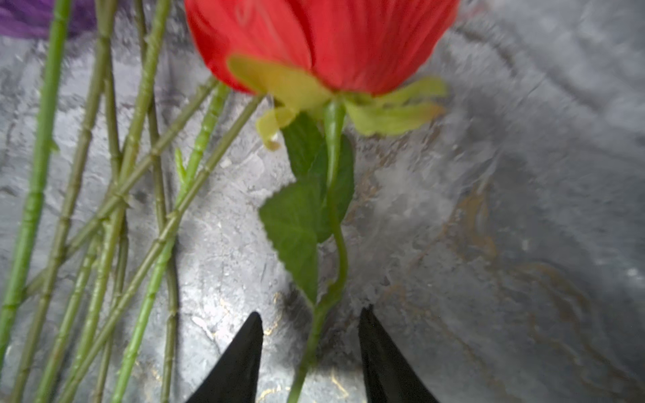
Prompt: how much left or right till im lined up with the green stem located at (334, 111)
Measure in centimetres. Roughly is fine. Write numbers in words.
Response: Right by one centimetre

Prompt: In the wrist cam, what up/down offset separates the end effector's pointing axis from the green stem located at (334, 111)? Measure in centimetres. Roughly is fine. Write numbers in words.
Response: Up by eight centimetres

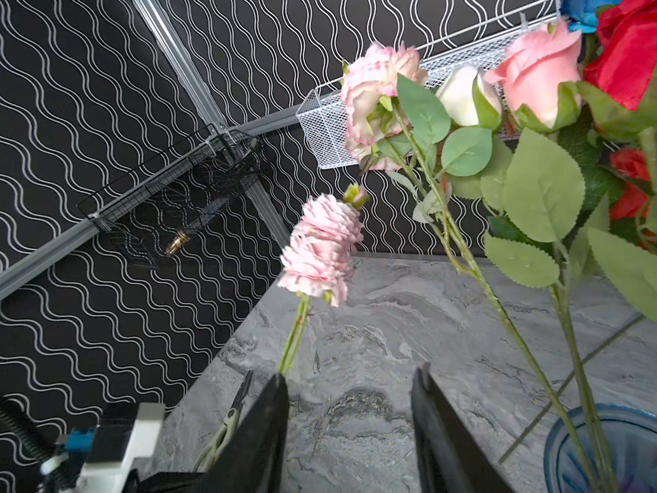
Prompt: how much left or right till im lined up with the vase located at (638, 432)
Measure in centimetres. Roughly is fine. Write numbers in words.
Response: Right by twenty centimetres

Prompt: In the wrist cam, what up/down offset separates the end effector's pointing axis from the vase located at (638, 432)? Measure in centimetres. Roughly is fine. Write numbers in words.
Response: Down by thirteen centimetres

